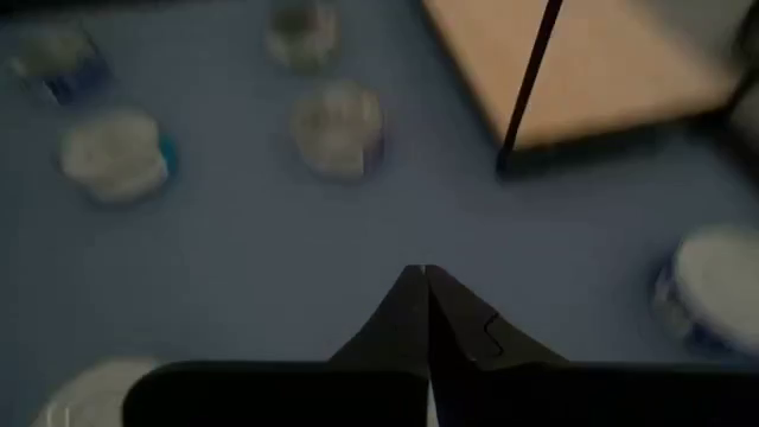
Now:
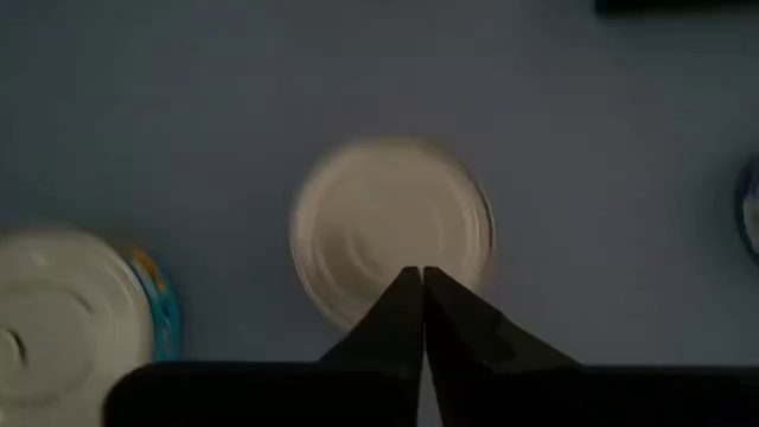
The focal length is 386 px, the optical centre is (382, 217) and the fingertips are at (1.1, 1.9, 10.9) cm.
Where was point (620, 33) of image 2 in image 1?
[521, 191]
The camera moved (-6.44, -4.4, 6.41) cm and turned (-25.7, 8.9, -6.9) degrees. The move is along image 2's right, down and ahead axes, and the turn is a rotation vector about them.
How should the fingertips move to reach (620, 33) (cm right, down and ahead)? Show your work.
Match in image 1: (521, 191)
Lens distortion: small
Corrected for the turn = (521, 191) rotated by (25.7, -8.9, 6.9) degrees = (482, 20)
Parallax in x = 482 − 620 = -138 px
Pixels from centre = 482 − 382 = 100 px
Depth = (focal length × move right − pixels from centre × move ahead) / parallax = (386 × (-6.44) − 100 × 6.41) / (-138) = (-2485.84 − 641) / (-138) = -3126.84 / (-138) = 22.7 cm
Right of the camera ≈ 14.2 cm
Down from the camera ≈ -10.9 cm
From the fingertips = (right, down, depth) − fingertips = (14.2, -10.9, 22.7) − (1.1, 1.9, 10.9) = (13.1, -12.8, 11.8) cm
Between the fingers? no
